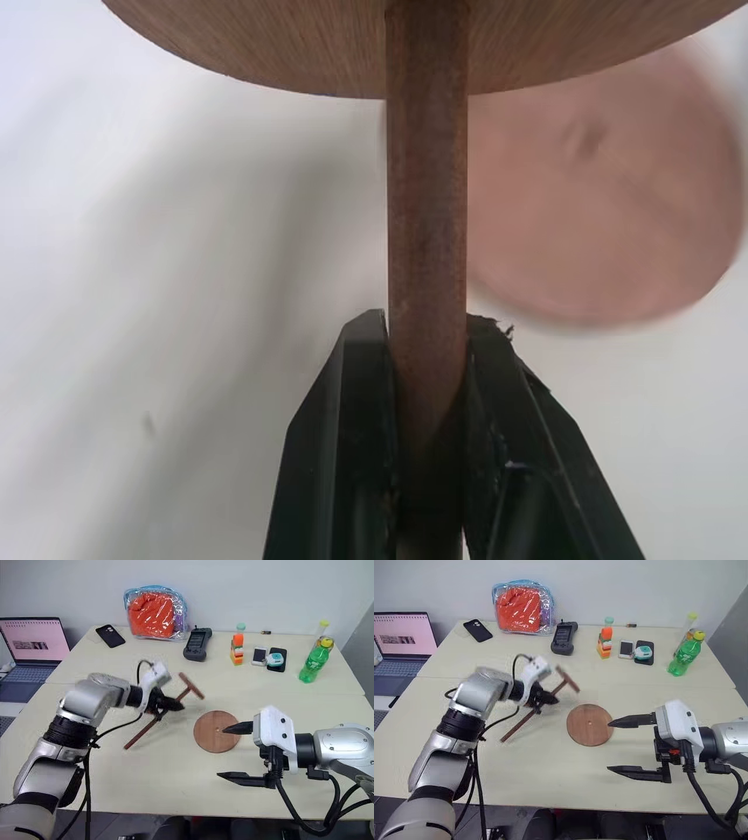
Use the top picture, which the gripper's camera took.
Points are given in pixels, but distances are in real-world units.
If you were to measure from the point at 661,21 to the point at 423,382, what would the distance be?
0.076 m

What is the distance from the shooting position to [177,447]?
0.480ft

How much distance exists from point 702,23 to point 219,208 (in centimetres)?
14.6

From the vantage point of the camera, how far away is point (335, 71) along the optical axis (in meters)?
0.105

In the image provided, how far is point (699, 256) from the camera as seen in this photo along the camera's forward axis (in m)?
0.175

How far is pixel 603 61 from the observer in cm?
10.2

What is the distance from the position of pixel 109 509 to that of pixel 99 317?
0.200 ft

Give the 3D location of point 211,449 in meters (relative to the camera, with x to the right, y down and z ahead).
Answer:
(-0.052, 0.054, 0.147)

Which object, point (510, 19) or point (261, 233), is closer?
point (510, 19)

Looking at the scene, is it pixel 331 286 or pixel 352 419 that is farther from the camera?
pixel 331 286

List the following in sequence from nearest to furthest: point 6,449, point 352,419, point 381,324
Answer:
point 352,419, point 381,324, point 6,449

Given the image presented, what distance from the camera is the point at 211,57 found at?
0.315 ft

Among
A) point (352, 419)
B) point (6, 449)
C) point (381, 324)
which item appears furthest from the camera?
point (6, 449)

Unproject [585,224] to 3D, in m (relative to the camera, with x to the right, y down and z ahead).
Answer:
(0.079, -0.022, 0.171)

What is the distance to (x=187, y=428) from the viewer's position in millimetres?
148

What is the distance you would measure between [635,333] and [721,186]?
2.85 inches

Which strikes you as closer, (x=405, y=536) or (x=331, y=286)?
(x=405, y=536)

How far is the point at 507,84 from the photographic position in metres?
0.118

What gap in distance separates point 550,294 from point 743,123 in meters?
0.140

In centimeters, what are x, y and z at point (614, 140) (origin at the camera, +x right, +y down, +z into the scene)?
(9.6, -5.7, 18.3)

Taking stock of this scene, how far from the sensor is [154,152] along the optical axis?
171mm

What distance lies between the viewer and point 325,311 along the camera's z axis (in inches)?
6.51

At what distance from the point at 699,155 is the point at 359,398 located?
0.644 ft
